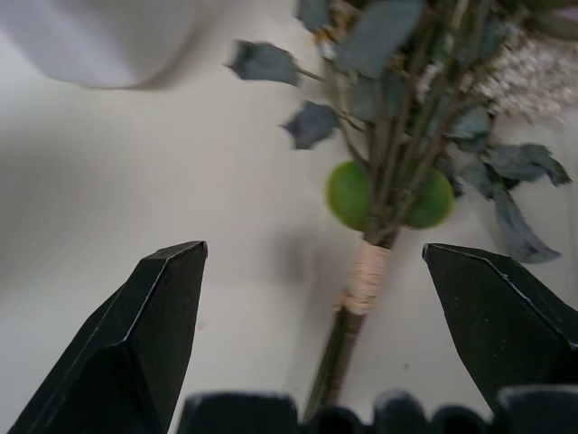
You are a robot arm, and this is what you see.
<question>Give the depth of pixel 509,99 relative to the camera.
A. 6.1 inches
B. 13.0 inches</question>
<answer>A.</answer>
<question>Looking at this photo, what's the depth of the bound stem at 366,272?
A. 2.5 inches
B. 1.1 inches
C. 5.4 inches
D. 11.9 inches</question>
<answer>C.</answer>
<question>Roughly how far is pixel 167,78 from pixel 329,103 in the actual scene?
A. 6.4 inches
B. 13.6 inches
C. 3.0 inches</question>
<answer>C.</answer>
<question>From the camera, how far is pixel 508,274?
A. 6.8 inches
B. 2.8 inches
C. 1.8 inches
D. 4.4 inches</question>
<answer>B.</answer>
